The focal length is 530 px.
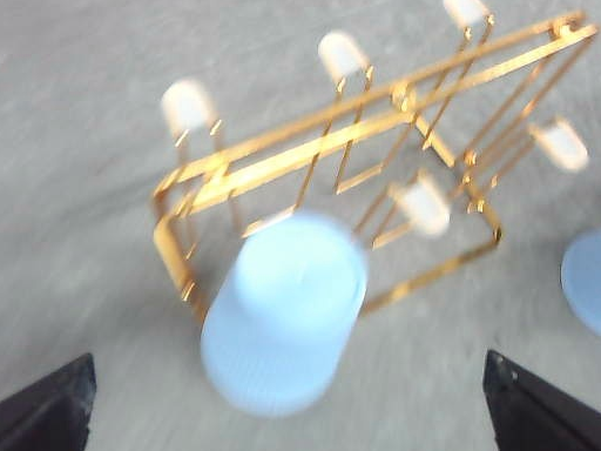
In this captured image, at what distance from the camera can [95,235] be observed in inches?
15.04

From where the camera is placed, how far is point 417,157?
43.3cm

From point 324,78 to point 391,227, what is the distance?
0.469ft

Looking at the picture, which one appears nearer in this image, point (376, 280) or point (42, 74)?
point (376, 280)

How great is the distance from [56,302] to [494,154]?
0.35m

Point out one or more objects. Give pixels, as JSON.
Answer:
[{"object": "rack", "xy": [371, 125]}]

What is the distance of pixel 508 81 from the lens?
1.551 ft

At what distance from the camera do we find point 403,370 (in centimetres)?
36.7

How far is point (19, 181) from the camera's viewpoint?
15.43 inches

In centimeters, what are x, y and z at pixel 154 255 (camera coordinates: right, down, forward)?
(-10.5, 2.2, 38.0)

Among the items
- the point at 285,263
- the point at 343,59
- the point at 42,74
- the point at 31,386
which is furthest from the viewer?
the point at 42,74

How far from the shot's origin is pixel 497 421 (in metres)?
0.11

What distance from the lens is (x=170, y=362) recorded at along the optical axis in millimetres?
353

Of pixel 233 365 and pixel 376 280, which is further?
pixel 376 280

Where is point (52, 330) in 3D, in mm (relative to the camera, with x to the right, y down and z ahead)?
(-166, 70, 353)

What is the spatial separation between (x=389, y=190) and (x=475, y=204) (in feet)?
0.23

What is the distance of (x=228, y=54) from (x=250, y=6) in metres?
0.06

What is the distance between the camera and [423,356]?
14.66 inches
